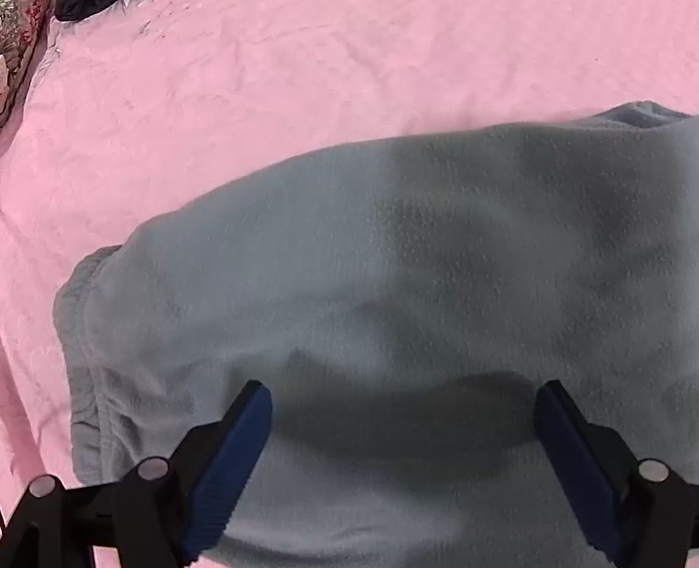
**Question:** camera to the pink bed sheet near (470,11) longer than camera to point (598,464)?
**Answer:** Yes.

**Question:** How far away does point (675,225) sit from the point where this was shot?
**Answer:** 0.106 metres.

**Question:** Need depth of point (44,175) from the camera.
**Answer:** 0.233 metres.

**Question:** Pick the nearer of point (612,386) and point (195,179).
**Answer:** Point (612,386).

**Question:** Please report the distance between the lens and point (383,468).
**Answer:** 0.124 metres.

**Question:** Tell me the distance between point (600,456) and the pink bed sheet near (470,11).
**Answer:** 0.190 metres.

**Question:** Depth to point (600,456), please.
**Answer:** 0.071 metres.

